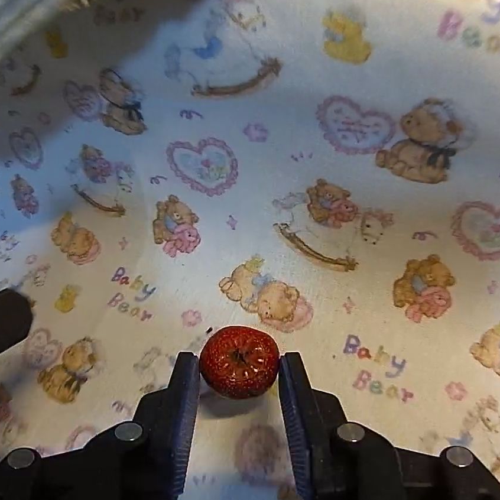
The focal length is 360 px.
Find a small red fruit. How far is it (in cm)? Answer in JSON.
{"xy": [240, 357], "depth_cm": 12.2}
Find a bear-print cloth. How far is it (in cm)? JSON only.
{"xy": [394, 210], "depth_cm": 14.0}
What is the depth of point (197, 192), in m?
0.177
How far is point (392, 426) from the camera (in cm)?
13.2
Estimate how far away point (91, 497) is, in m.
0.055
